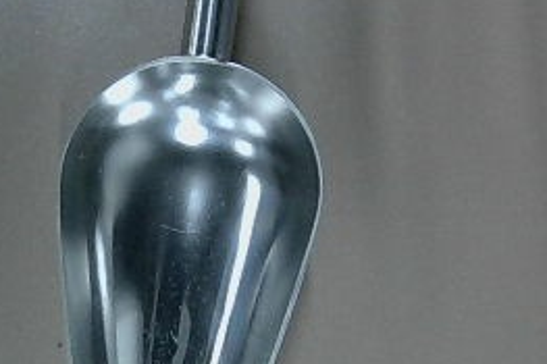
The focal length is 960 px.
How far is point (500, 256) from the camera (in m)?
0.400
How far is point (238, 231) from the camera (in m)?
0.356
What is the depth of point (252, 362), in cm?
36.6
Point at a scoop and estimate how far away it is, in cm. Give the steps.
Position in the image: (192, 184)
Endpoints: (84, 117), (302, 117)
Apparent size = 302 - 84 = 218 px
Real size ~ 7.9 cm
Distance from the camera = focal length * real size / apparent size = 960 * 7.9 / 218 = 34.8 cm
